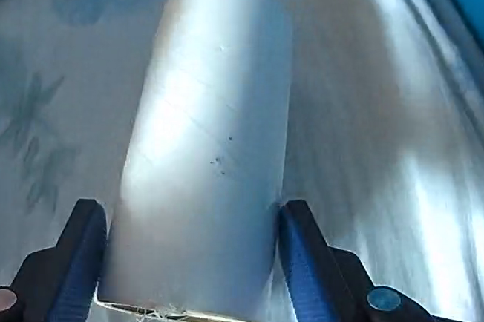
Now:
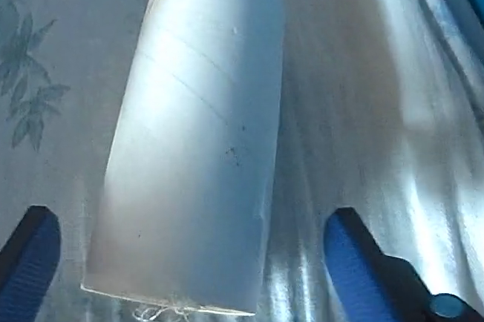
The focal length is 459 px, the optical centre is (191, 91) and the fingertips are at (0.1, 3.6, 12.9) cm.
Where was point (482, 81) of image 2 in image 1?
out of view
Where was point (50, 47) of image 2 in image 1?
[61, 106]
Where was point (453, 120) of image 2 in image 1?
[467, 167]
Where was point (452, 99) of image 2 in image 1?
[467, 146]
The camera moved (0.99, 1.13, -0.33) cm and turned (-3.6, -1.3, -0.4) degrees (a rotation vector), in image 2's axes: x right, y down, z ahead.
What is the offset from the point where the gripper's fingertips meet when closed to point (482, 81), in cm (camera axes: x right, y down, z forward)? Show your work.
Match in image 1: out of view, so can't triangulate
Depth by eye ~ 13.8 cm
Right of the camera ~ 10.2 cm
Down from the camera ~ -0.4 cm
Offset = (right, down, depth) - fingertips = (10.2, -0.4, 13.8) - (0.1, 3.6, 12.9) = (10.1, -4.0, 0.9) cm
Between the fingers? no
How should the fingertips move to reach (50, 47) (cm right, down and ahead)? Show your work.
Match in image 1: (61, 106)
Lens distortion: small
Without the rotation = (61, 106) rotated by (3.6, 1.3, 0.4) degrees = (72, 76)
Parallax in y = 76 - 47 = 29 px
Pixels from centre = 76 - 91 = -15 px
Depth = (focal length * move down - pixels from centre * move ahead) / parallax = (459 * 1.13 - (-15) * (-0.33)) / 29 = (518.67 - 4.95) / 29 = 513.72 / 29 = 17.7 cm
Right of the camera ~ -5.6 cm
Down from the camera ~ -1.8 cm
Offset = (right, down, depth) - fingertips = (-5.6, -1.8, 17.7) - (0.1, 3.6, 12.9) = (-5.7, -5.4, 4.8) cm
Between the fingers? no
